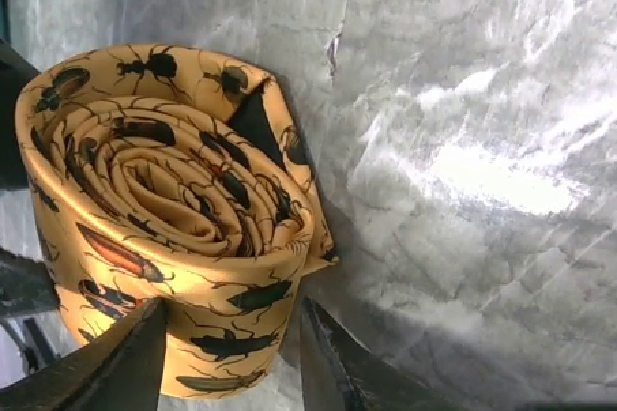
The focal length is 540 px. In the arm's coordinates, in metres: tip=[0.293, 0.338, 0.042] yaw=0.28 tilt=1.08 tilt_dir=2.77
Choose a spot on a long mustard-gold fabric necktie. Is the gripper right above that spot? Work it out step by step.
Long mustard-gold fabric necktie: at (165, 158)
Spot straight below the gripper: (230, 313)
Gap right in the picture: about -0.025 m
Gap up in the picture: about 0.040 m
Picture right, in the arm's axes = (cos(yaw), sin(yaw)) = (cos(0.28), sin(0.28)) = (0.961, 0.276)
Picture up, in the arm's axes = (-sin(yaw), cos(yaw)) = (-0.276, 0.961)
Move = gap right * picture right + gap up * picture up = -0.025 * (0.961, 0.276) + 0.040 * (-0.276, 0.961) = (-0.035, 0.032) m
Target = tip + move = (0.293, 0.338) + (-0.035, 0.032) = (0.258, 0.370) m
Distance to move = sqrt((-0.035)^2 + 0.032^2) = 0.047 m
Lined up (within 0.02 m)? 0.047 >= 0.02, so no
